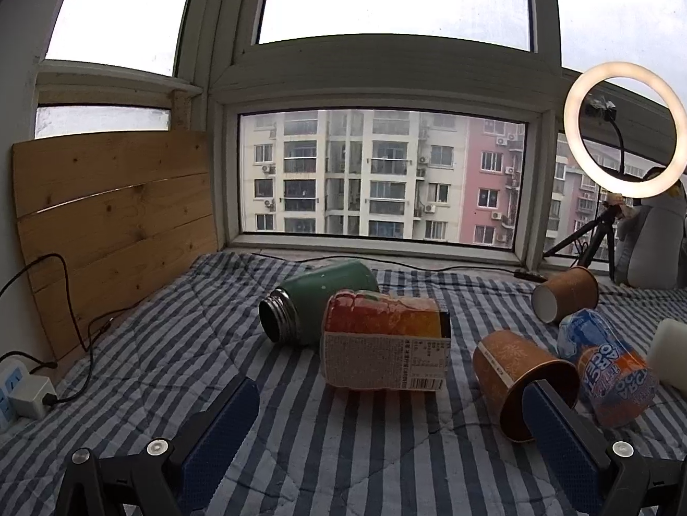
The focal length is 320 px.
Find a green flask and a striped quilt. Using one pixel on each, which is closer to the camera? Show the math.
Green flask: pixel (292, 310), depth ≈ 30.3 cm
Striped quilt: pixel (399, 494), depth ≈ 17.4 cm
Comparison: 17.4 < 30.3
Closer: striped quilt
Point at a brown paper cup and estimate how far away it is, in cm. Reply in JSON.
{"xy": [509, 362], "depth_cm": 22.6}
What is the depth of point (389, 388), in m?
0.248
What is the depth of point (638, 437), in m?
0.198
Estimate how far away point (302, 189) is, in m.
0.690
